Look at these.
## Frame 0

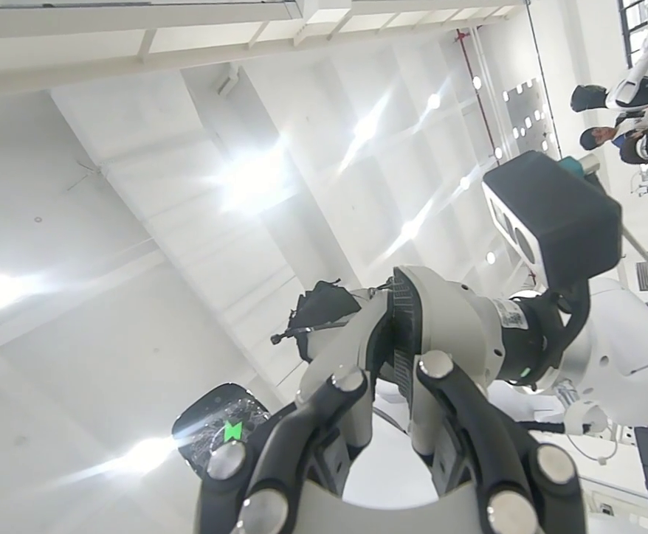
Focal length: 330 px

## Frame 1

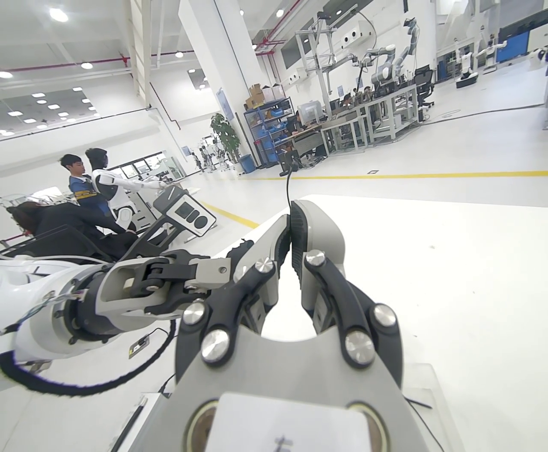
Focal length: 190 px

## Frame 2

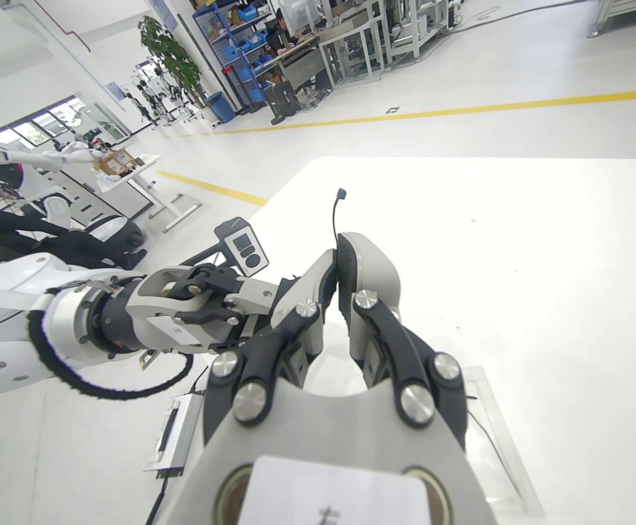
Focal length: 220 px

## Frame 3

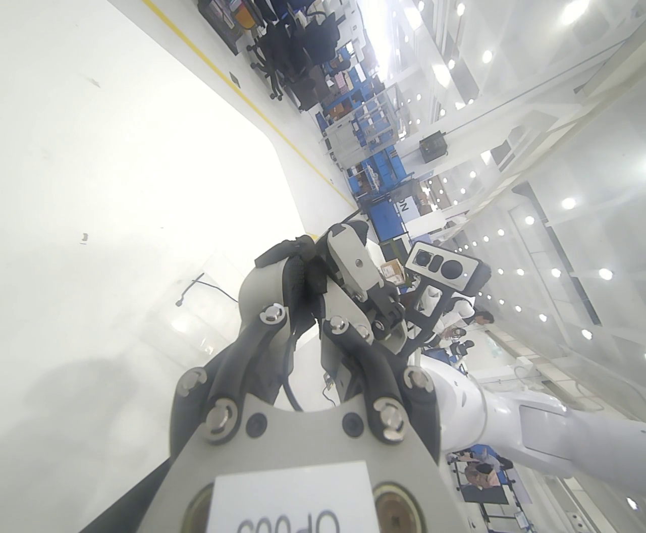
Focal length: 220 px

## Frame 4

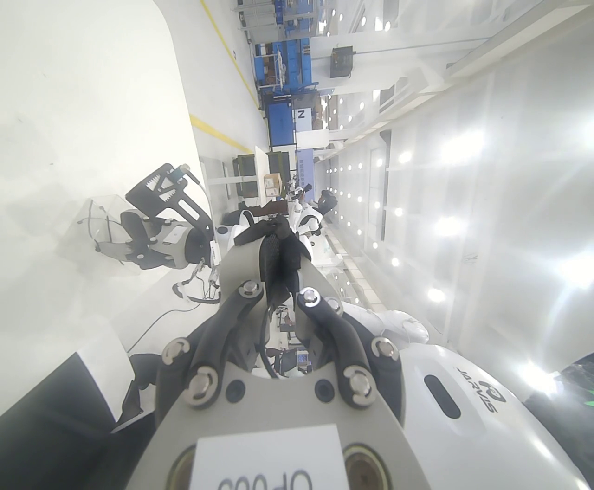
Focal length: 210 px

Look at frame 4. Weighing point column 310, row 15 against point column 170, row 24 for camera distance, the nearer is point column 170, row 24.
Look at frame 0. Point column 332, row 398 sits 0.08 m from the camera.
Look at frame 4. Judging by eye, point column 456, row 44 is 3.86 m from the camera.
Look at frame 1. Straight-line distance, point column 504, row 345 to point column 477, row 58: 7.75 m.
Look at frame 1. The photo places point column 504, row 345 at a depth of 0.21 m.
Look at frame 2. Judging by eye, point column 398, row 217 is 0.43 m from the camera.
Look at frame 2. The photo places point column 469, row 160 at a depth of 0.46 m.
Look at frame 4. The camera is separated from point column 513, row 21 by 3.04 m.
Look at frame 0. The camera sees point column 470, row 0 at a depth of 5.88 m.
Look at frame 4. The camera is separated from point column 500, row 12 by 3.22 m.
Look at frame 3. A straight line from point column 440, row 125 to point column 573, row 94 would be 1.93 m long.
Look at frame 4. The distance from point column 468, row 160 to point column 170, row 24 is 4.86 m.
